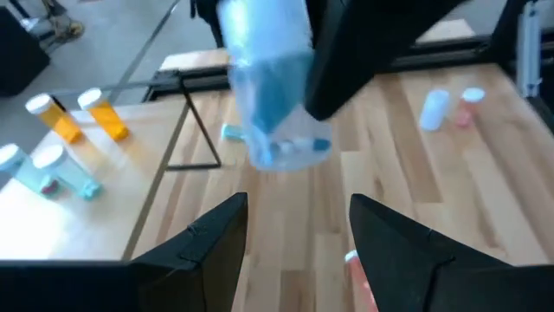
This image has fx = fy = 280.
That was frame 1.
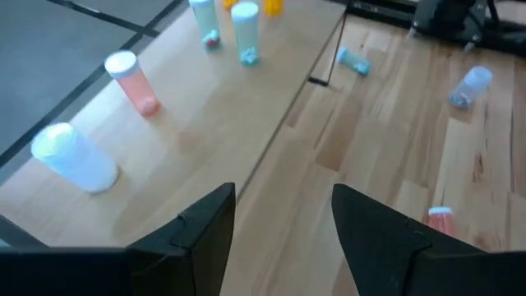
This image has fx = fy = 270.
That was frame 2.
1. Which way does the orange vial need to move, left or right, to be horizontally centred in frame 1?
right
